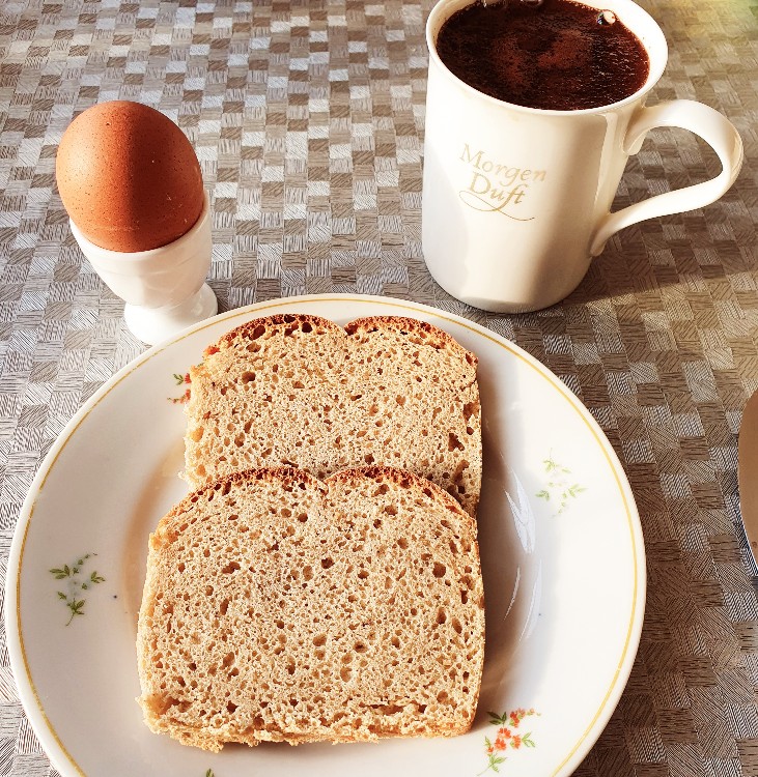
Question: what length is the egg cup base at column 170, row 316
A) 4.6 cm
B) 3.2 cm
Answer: B)

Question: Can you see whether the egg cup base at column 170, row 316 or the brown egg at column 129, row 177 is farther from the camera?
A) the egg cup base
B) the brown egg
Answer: A)

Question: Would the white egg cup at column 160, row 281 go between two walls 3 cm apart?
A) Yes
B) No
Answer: B)

